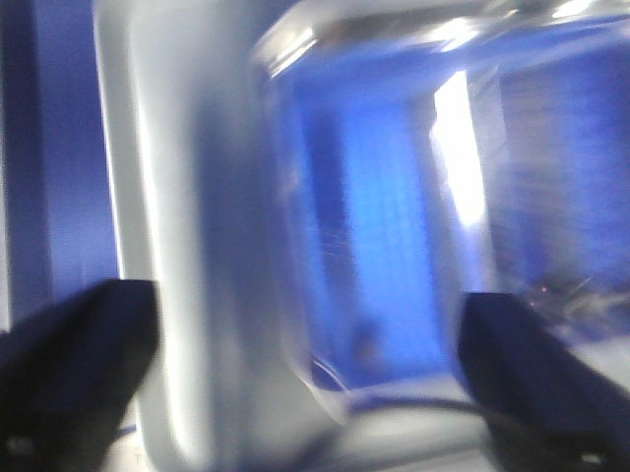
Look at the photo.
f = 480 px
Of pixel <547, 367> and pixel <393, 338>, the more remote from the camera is pixel <393, 338>.
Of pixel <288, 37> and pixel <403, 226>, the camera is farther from pixel <403, 226>.
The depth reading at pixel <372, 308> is 27 cm.
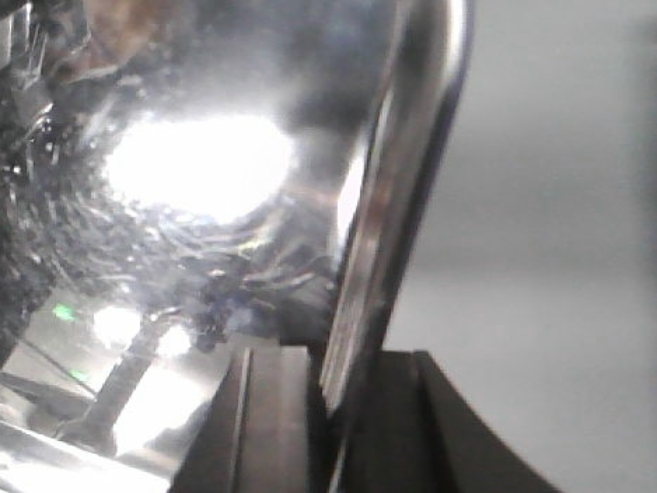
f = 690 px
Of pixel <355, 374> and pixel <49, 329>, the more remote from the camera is pixel <49, 329>.
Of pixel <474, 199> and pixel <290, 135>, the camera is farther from pixel <474, 199>.
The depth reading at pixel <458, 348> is 101 cm.
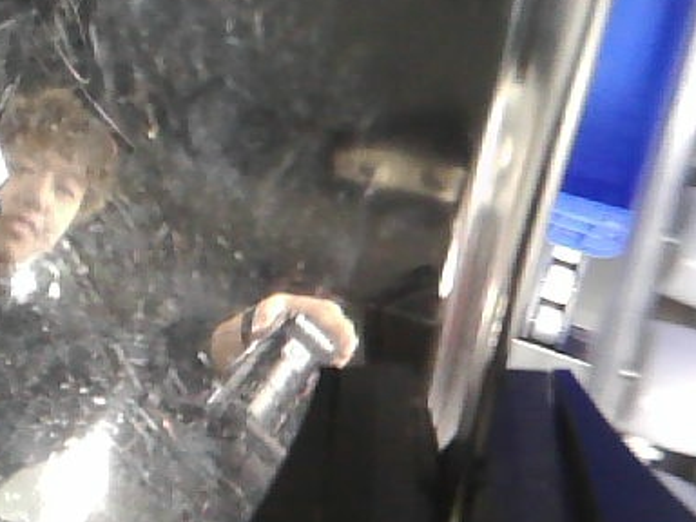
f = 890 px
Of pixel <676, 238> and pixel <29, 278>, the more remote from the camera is pixel <676, 238>.
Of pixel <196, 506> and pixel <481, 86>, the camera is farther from pixel <196, 506>.
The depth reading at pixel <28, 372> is 19 cm.
